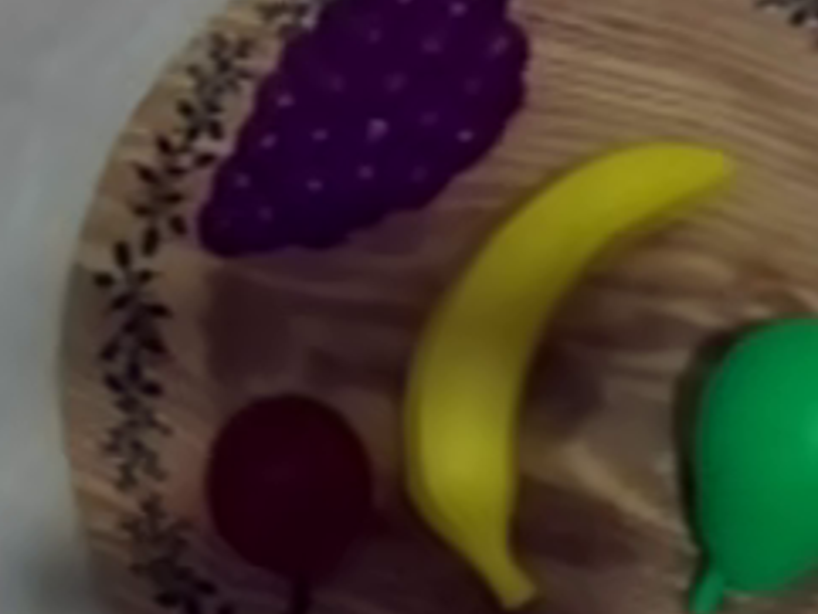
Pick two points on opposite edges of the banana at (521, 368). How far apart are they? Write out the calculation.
True span ≈ 12.4 cm
Edge pixels: (442, 541), (624, 147)
Span in the image = √((624 − 442)² + (541 − 147)²) = 434 px
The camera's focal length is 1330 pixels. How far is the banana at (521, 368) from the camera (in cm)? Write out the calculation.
Distance from the camera = focal length × true span ÷ span in the image = 1330 × 12.4 ÷ 434 = 38.0 cm
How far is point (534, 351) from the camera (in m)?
0.396
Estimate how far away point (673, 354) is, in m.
0.391
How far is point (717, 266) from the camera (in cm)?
39.2
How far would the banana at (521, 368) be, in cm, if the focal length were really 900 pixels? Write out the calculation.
Distance from the camera = focal length × true span ÷ span in the image = 900 × 12.4 ÷ 434 = 25.7 cm
